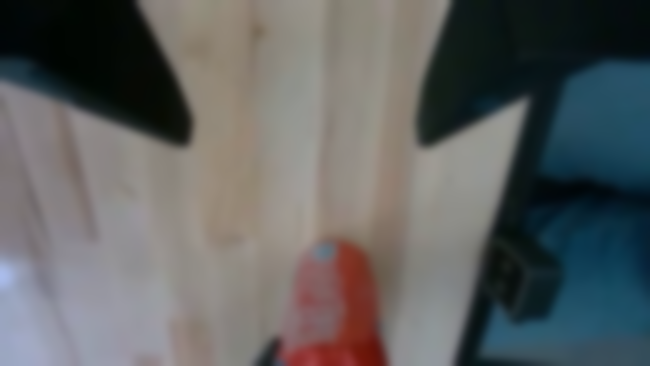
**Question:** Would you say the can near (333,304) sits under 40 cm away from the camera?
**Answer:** yes

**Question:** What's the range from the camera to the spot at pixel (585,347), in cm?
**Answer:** 30.6 cm

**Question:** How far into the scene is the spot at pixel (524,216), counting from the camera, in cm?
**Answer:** 25.1 cm

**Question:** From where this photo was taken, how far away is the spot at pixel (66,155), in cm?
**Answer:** 24.4 cm

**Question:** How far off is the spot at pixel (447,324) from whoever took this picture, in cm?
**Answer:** 29.8 cm

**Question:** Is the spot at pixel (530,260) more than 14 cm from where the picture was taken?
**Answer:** yes

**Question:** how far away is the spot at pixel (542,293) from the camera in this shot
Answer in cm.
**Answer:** 21.4 cm

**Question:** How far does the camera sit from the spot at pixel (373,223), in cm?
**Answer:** 26.0 cm

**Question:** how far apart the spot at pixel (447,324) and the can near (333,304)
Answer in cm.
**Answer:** 15.8 cm

